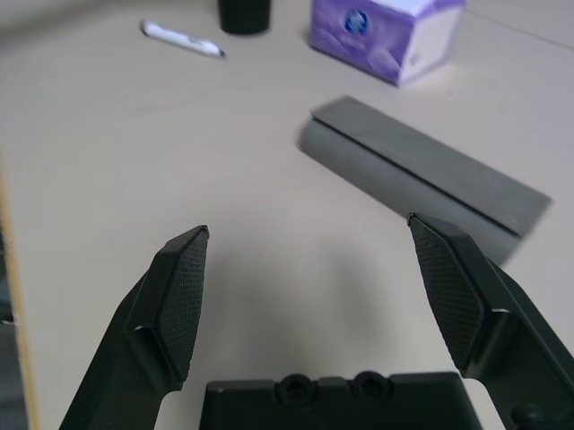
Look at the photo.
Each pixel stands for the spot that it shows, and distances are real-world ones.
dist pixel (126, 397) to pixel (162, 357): 12 millimeters
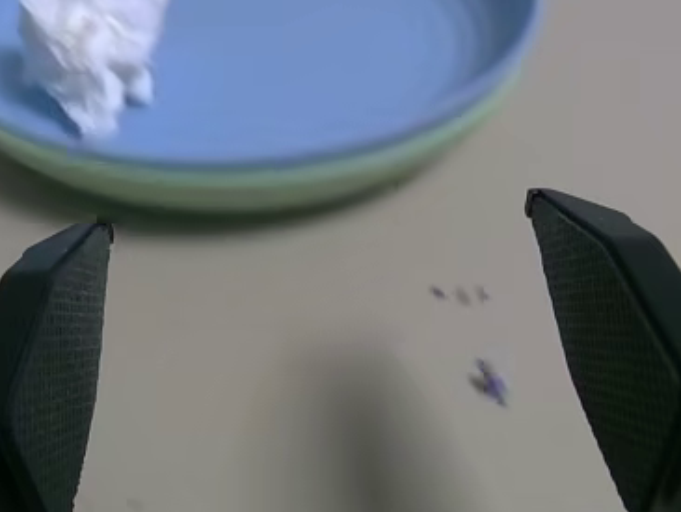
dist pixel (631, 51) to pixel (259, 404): 206 millimeters
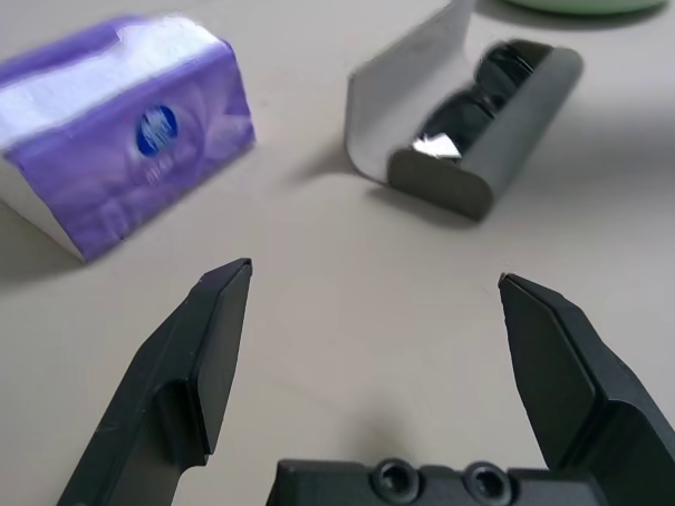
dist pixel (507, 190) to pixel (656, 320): 94 millimeters
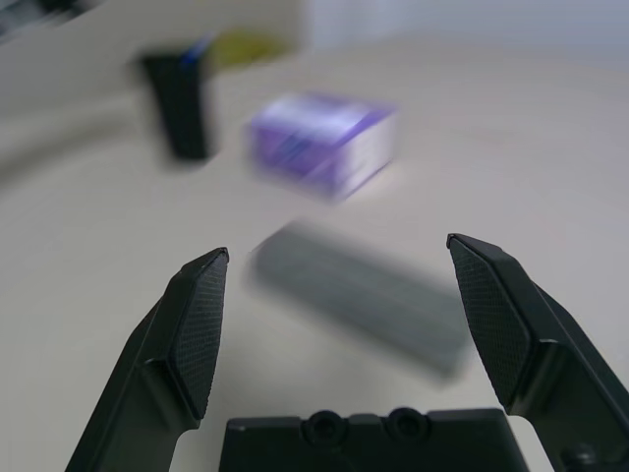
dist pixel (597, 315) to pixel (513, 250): 75 millimeters
